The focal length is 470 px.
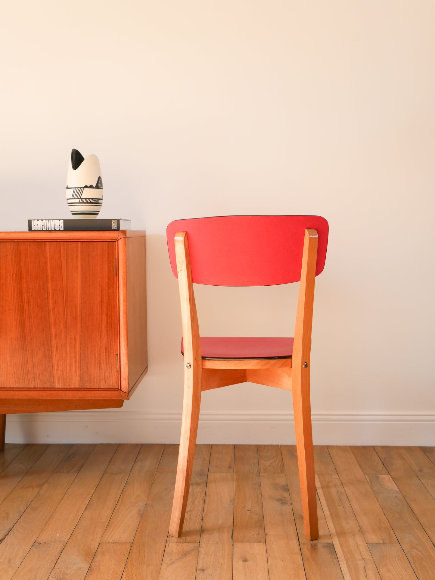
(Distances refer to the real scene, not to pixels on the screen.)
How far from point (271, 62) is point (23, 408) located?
161 centimetres

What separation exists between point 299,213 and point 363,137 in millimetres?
387

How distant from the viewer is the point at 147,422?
6.64 feet

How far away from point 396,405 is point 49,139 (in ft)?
5.96

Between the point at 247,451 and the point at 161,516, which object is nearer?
the point at 161,516

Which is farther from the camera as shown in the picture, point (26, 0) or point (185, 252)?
point (26, 0)

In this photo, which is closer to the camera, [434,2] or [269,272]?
[269,272]

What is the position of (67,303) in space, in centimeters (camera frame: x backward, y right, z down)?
(-160, -50, 5)

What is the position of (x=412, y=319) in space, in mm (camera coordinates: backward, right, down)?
(-1972, 811, 124)

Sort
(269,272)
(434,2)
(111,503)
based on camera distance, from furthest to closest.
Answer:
(434,2) → (111,503) → (269,272)

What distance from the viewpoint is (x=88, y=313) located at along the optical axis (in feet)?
5.24

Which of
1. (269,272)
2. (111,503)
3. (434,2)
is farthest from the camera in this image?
(434,2)

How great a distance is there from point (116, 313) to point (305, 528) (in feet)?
2.88

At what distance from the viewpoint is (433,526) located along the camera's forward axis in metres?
1.40

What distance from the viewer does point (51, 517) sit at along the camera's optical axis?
1.46 m

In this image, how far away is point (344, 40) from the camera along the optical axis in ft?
6.04

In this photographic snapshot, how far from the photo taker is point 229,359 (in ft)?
4.33

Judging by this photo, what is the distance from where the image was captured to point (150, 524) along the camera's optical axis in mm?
1425

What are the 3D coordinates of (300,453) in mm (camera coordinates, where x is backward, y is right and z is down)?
(-1339, 234, 461)

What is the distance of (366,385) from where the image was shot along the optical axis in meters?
2.00

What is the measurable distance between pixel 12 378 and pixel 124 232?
2.10ft

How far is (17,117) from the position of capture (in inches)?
76.2

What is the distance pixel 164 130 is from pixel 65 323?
0.87m
